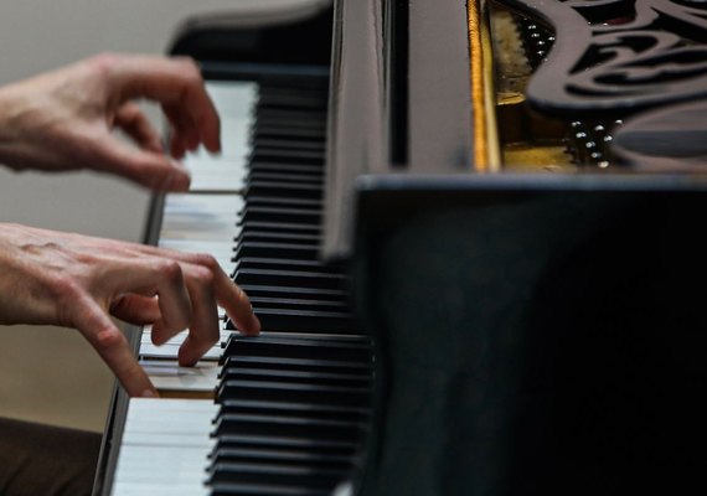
How far is the black piano key near <295, 409> from me, looking through this camera? Answer in a sentence.

The black piano key near <295, 409> lies at roughly 1.2 m from the camera.

From where this photo was taken, how far away is point <292, 231>? Answer in a sentence.

Seen from the camera, point <292, 231> lies at a depth of 1.4 m.

What's the range from the camera to point <455, 393>? Answer in a sentence.

Looking through the camera, point <455, 393> is about 1.1 m away.

Please report the distance between the lens and point <702, 225>. Answer in a sentence.

The camera sees point <702, 225> at a depth of 1.0 m.

Point <139, 71>: more than 2 m from the lens or not?

no

Between the black piano key near <295, 409> and point <139, 71>, what's the distance? Answer in a sentence.

The distance from the black piano key near <295, 409> to point <139, 71> is 0.4 m.

